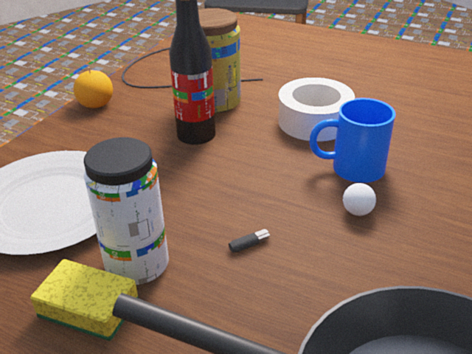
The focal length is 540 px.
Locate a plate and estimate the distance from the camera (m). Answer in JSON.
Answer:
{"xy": [44, 203], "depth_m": 0.710}

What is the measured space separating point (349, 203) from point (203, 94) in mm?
263

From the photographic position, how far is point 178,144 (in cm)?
82.3

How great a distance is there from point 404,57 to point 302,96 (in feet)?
0.971

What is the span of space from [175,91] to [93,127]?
0.563ft

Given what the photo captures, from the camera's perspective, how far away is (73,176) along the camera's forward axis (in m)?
0.757

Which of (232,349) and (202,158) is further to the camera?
(202,158)

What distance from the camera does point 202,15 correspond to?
0.844m

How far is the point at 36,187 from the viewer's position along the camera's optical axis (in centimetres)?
73.8

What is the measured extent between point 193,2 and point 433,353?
504mm

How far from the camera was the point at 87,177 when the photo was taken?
0.531m

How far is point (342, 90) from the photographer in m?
0.851

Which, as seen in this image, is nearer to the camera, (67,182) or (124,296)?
(124,296)

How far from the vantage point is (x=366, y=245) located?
64.1 centimetres

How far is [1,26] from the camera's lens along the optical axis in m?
3.392

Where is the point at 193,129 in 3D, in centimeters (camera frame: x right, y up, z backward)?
(-6.3, 7.0, -80.6)

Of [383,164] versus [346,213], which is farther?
[383,164]

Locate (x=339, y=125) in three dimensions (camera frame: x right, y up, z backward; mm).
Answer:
(137, 68, -718)
